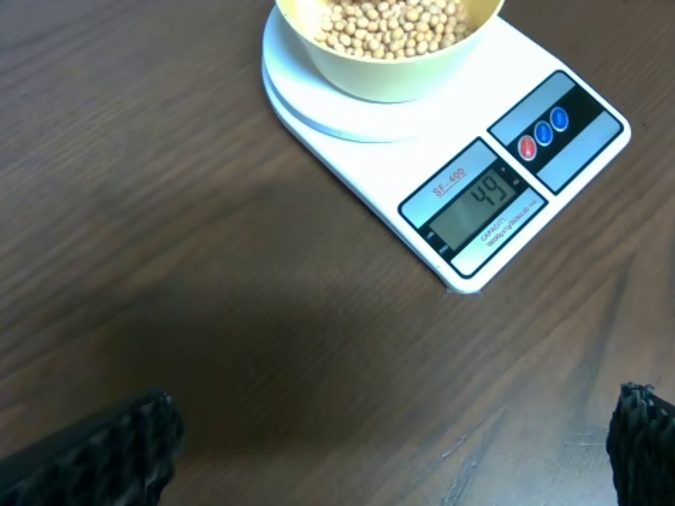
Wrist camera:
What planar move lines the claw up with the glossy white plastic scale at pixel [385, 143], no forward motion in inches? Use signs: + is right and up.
[-0.3, +0.6]
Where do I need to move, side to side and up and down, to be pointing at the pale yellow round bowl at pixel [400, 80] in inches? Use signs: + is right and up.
[+0.0, +2.0]
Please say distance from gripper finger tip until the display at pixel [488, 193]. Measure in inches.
7.1
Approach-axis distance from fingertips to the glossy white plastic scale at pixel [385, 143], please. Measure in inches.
7.5
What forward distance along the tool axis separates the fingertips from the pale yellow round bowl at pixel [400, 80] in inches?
6.6
